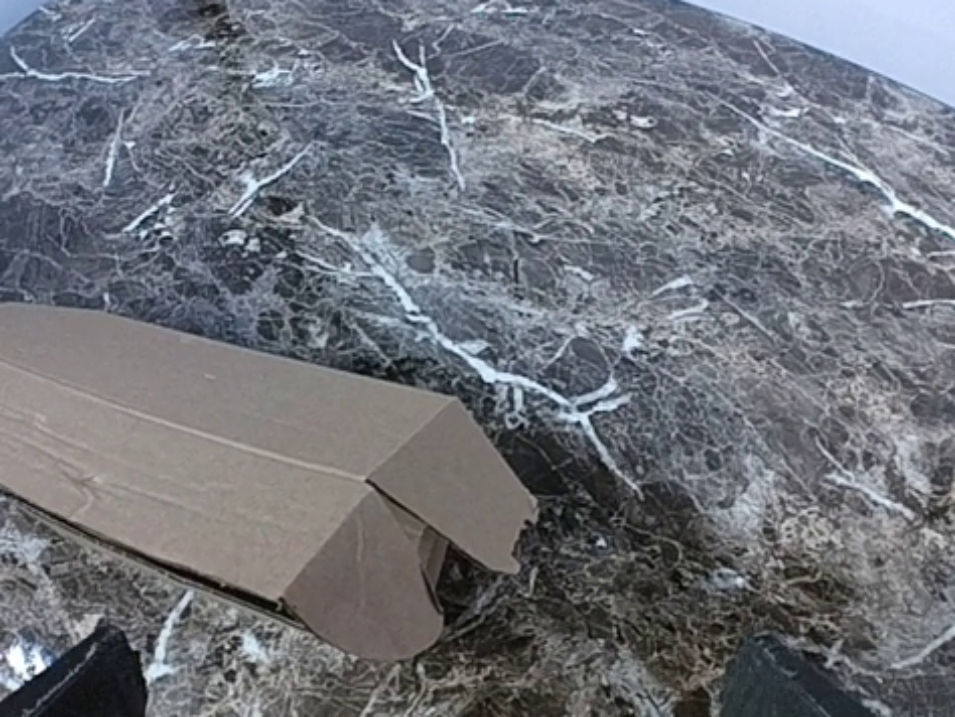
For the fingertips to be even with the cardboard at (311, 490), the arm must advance 0.06 m.
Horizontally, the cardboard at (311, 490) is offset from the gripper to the left.
